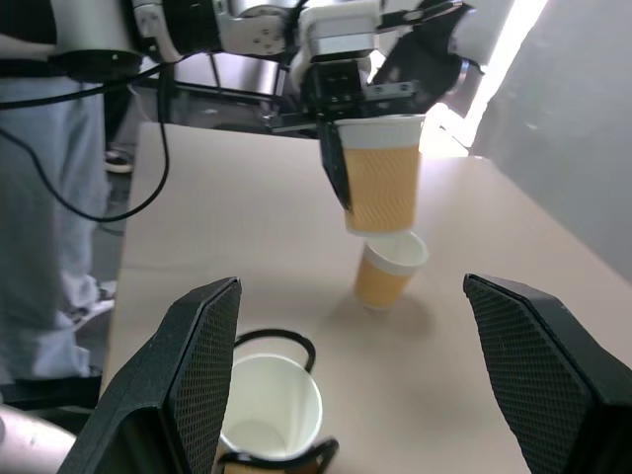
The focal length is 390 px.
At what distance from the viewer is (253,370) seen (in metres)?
0.30

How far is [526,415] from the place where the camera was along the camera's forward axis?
0.07 m

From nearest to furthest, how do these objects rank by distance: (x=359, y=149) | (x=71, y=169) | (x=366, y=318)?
(x=359, y=149), (x=366, y=318), (x=71, y=169)

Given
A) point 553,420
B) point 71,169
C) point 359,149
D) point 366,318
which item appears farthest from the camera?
point 71,169

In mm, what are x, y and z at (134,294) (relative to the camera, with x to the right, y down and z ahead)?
(-183, 58, 404)

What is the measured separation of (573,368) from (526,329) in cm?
1.2

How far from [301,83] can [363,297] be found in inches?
10.38

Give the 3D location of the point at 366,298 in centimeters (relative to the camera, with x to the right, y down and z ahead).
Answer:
(6.6, 7.0, 45.8)

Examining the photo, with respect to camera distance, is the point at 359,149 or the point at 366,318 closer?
the point at 359,149

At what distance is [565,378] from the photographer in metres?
0.07

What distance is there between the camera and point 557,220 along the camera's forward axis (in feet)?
2.60

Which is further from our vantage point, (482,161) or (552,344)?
(482,161)

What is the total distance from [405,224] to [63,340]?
2.947ft

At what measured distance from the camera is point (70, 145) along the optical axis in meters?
0.76

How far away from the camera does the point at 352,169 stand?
0.885 feet

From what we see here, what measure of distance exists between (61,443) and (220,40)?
47.0cm

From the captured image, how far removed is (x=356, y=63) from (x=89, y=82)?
22.3 centimetres

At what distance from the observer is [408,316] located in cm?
46.4

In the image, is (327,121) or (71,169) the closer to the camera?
(327,121)

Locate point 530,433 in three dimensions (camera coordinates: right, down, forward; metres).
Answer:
(0.042, 0.037, 0.074)

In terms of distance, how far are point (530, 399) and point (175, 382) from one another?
0.215 ft

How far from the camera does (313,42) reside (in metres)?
0.24

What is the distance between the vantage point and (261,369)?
300 millimetres
